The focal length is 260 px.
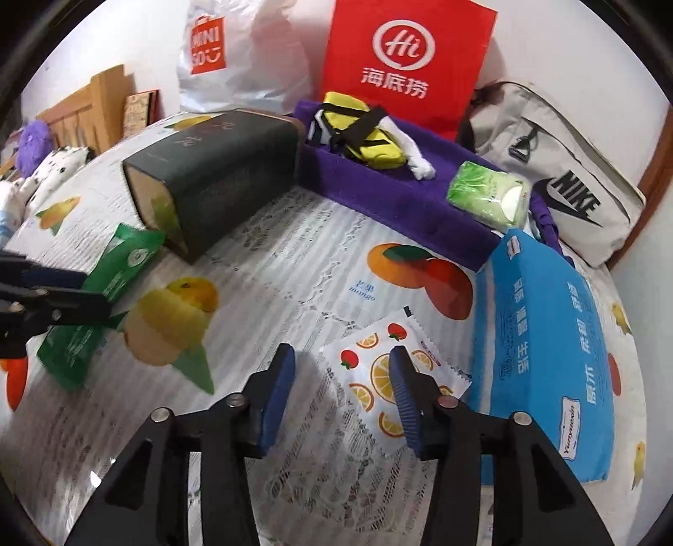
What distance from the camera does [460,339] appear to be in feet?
0.498

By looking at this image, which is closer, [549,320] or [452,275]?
[549,320]

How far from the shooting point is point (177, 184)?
0.345ft

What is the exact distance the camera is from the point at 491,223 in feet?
0.668

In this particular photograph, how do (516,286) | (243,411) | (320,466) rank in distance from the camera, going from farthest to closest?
(516,286) > (320,466) > (243,411)

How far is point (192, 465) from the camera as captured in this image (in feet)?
0.266

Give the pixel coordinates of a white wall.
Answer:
[568, 55]

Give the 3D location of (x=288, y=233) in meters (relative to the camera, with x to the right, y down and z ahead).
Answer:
(-0.038, -0.037, 0.179)

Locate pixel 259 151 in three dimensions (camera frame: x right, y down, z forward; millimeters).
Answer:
(-53, -87, 145)

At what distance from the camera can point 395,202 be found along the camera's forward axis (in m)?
0.188

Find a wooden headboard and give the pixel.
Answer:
[83, 108]

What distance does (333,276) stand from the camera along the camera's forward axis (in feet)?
0.536

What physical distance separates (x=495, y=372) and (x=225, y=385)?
13.4cm

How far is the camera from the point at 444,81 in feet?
0.848

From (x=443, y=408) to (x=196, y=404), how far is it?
0.349 feet

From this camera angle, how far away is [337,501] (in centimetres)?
8.5

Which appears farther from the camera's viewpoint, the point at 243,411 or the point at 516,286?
the point at 516,286

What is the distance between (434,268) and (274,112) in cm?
33.9

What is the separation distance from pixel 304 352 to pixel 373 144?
0.206 metres
